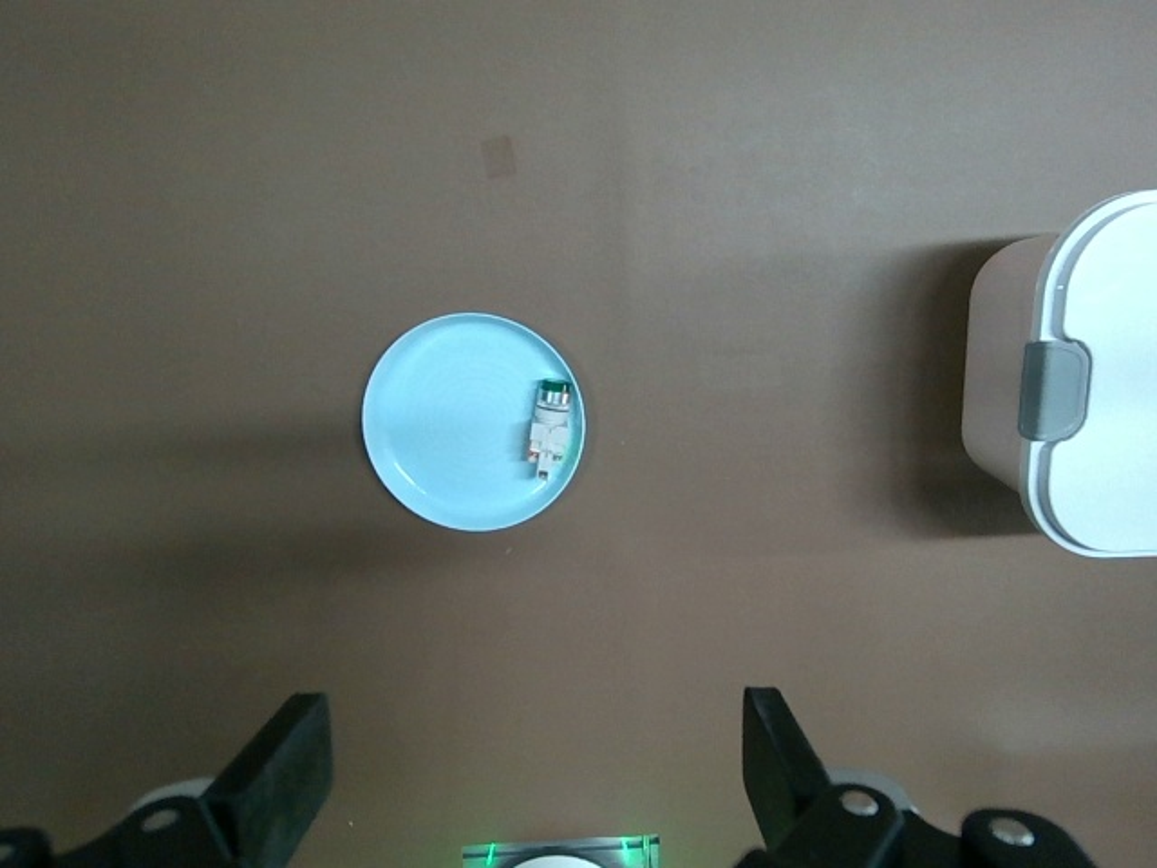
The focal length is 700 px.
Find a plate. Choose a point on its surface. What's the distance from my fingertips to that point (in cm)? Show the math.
Where the fingertips would meet: pixel (540, 706), depth: about 16.4 cm
Plate: pixel (442, 442), depth: about 60.0 cm
Forward = object depth - fingertip depth = 60.0 - 16.4 = 43.6 cm
Right of the fingertips: about -11.2 cm
Down from the fingertips: about -6.1 cm
Straight-line distance = sqrt(forward^2 + right^2 + down^2) = sqrt(43.6^2 + (-11.2)^2 + (-6.1)^2) = 45.4 cm
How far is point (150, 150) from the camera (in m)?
0.55
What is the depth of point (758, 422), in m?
0.60
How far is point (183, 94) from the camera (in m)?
0.54
